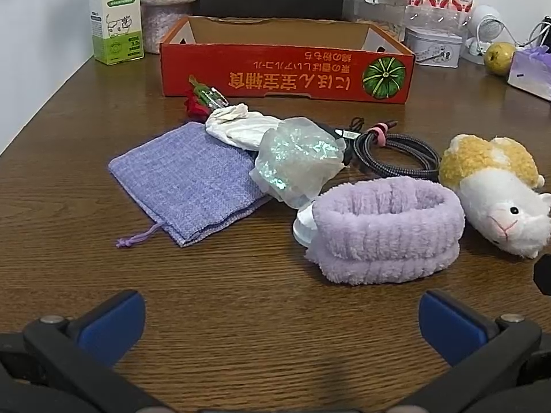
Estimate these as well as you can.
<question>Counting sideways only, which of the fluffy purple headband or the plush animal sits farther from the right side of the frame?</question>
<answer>the fluffy purple headband</answer>
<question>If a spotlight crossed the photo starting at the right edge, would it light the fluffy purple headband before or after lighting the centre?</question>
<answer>before</answer>
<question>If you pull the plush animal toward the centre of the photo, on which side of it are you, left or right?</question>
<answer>left</answer>
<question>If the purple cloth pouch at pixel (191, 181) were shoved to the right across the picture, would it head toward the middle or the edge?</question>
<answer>the middle</answer>
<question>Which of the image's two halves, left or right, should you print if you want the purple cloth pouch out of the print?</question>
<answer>right</answer>
